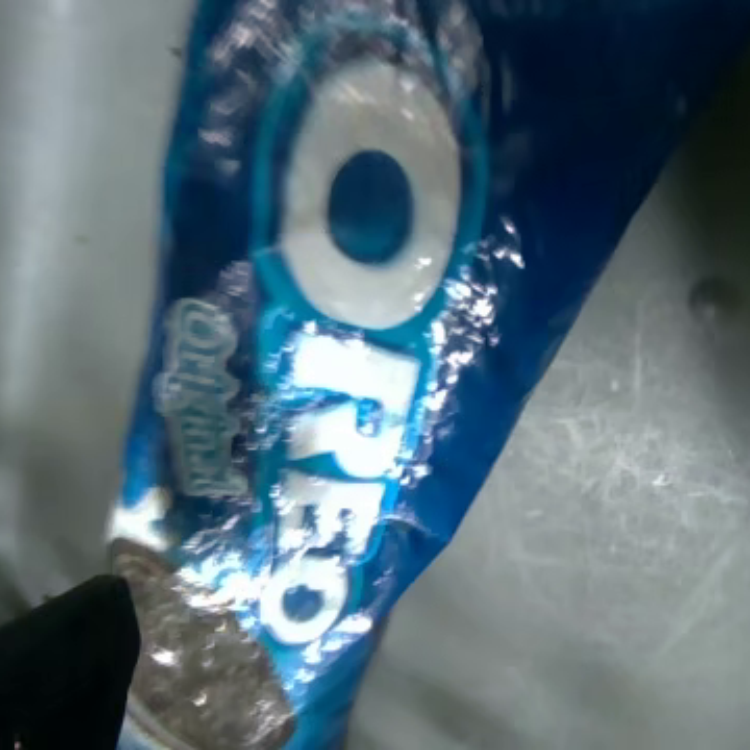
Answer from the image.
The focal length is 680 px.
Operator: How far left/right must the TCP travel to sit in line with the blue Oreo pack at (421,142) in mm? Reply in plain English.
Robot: Measured sideways from the fingers, the position of the blue Oreo pack at (421,142) is 2mm to the left.
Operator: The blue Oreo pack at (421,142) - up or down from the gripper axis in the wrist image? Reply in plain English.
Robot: To aim directly at the blue Oreo pack at (421,142), the end effector must shift, in its own camera frame, up.
